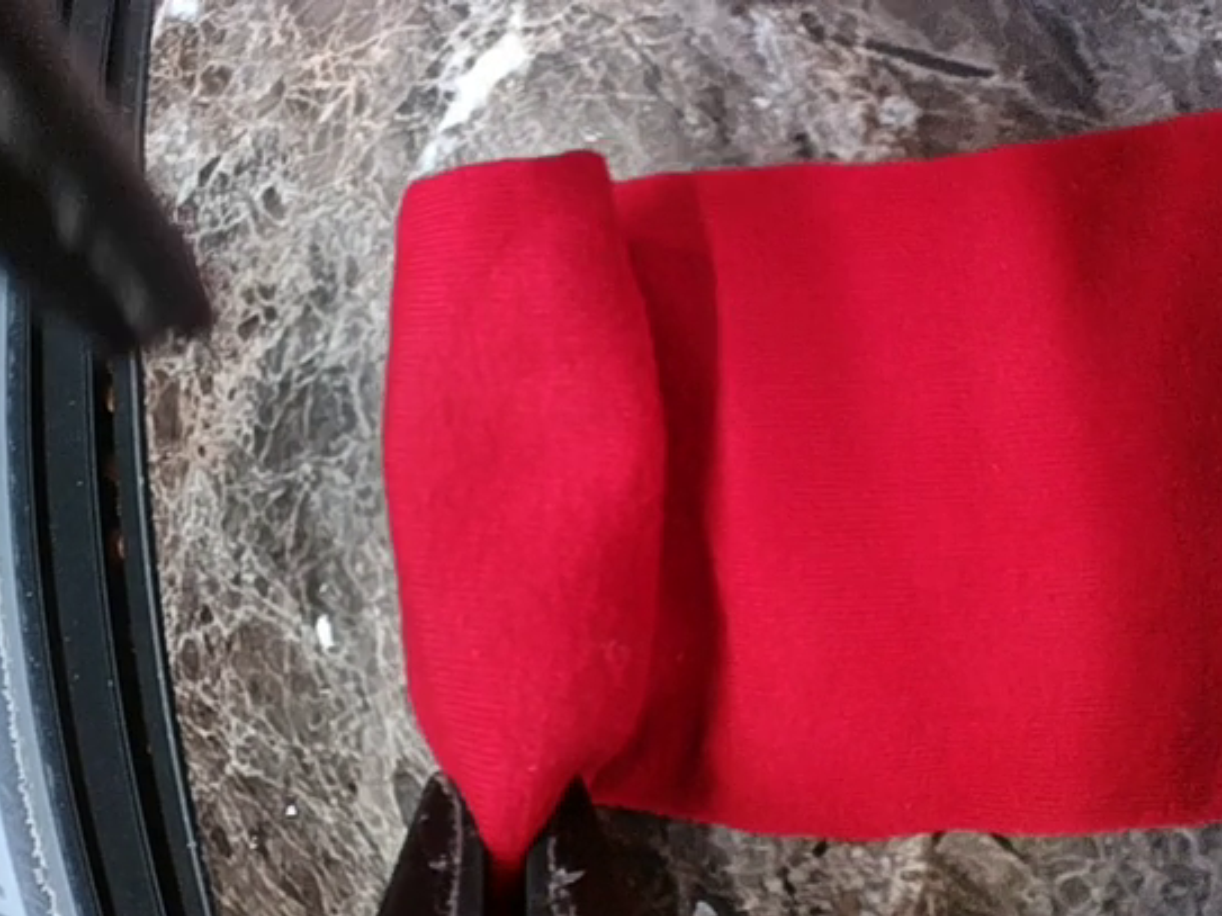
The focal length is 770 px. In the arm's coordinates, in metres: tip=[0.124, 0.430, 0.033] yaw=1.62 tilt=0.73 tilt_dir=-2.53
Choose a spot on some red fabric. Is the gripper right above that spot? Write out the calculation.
Red fabric: pixel (818, 482)
Where the gripper would land: (507, 816)
Gap right in the image ≈ 0.031 m
Gap up in the image ≈ 0.037 m
Image right, in the arm's axes = (cos(yaw), sin(yaw)) = (cos(1.62), sin(1.62)) = (-0.049, 0.999)
Image up, in the arm's axes = (-sin(yaw), cos(yaw)) = (-0.999, -0.049)
Move = gap right × image right + gap up × image up = 0.031 × (-0.049, 0.999) + 0.037 × (-0.999, -0.049) = (-0.038, 0.029) m
Goal = tip + move = (0.124, 0.430) + (-0.038, 0.029) = (0.086, 0.459) m
Distance to move = √((-0.038)² + 0.029²) = 0.048 m
Lined up (within 0.02 m)? 0.048 ≥ 0.02, so no
